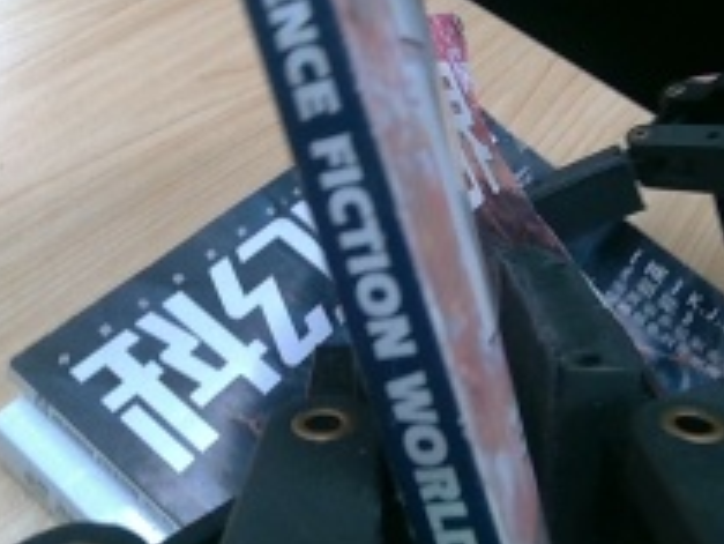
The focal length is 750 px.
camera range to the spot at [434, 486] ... 6 cm.
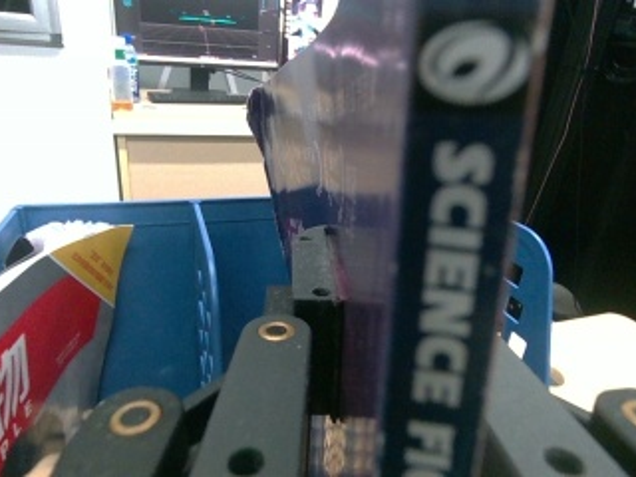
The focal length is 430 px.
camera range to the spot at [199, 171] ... 139 cm.
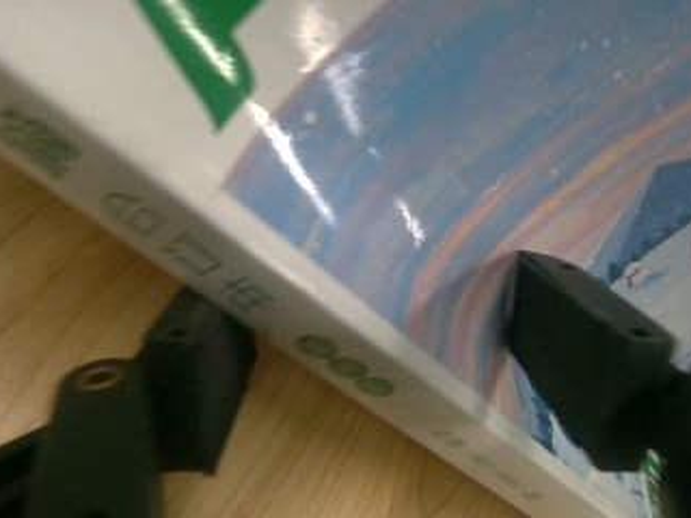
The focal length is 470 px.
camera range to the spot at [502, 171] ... 9 cm.
